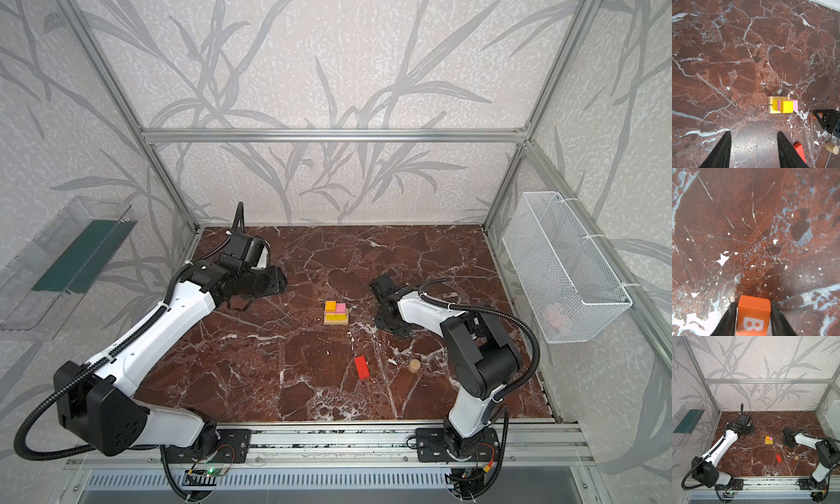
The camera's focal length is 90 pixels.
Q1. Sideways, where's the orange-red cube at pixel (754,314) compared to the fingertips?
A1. right: 0.3 centimeters

